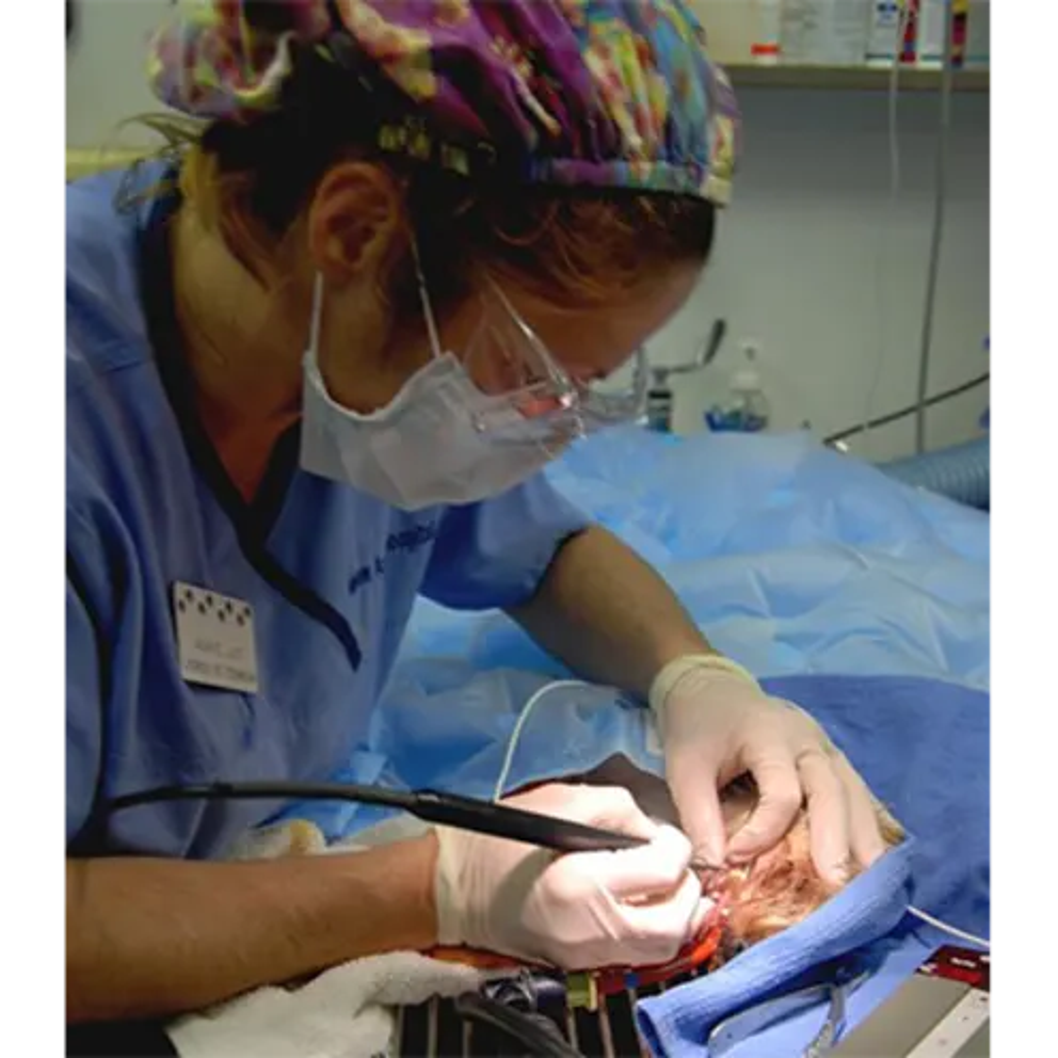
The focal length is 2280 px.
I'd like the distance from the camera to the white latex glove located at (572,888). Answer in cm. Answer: ~122.7 centimeters
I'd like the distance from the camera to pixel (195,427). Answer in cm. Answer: ~120.9 centimeters
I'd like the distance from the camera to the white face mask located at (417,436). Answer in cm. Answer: ~125.2 centimeters
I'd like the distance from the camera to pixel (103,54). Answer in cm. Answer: ~110.7 centimeters
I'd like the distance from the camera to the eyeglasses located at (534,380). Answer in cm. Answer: ~123.0 centimeters
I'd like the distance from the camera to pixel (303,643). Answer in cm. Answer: ~130.9 centimeters
